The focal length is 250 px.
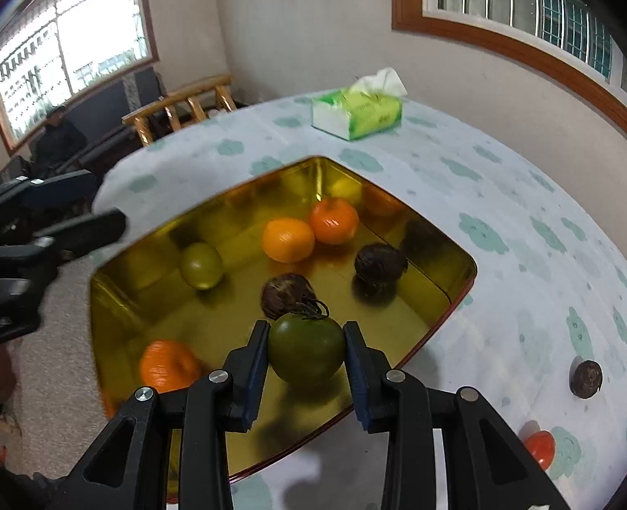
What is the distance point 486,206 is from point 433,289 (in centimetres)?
16.3

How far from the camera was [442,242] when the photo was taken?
0.16 metres

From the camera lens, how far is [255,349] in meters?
0.09

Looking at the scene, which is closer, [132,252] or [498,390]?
[498,390]

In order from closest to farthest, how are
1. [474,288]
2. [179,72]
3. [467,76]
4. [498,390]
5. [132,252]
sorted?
1. [498,390]
2. [132,252]
3. [474,288]
4. [467,76]
5. [179,72]

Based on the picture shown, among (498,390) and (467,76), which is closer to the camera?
(498,390)

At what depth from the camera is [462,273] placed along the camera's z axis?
5.93 inches

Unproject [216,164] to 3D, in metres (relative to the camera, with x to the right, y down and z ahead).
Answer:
(-0.137, -0.129, 0.326)

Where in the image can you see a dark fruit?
(585, 378)

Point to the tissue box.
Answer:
(357, 111)

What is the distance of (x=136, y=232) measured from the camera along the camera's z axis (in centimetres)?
24.4

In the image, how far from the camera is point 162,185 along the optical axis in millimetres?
304

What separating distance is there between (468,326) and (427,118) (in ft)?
1.54

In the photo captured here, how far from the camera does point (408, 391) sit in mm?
67

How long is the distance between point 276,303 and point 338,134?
0.30 meters

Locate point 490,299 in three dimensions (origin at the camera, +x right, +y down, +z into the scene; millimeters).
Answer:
(152, 36, 176)

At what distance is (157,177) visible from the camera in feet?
1.06

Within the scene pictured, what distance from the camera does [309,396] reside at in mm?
139

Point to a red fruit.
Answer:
(540, 447)

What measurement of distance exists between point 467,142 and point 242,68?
2.25 meters

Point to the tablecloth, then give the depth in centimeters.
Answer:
[492,189], 28.0 centimeters
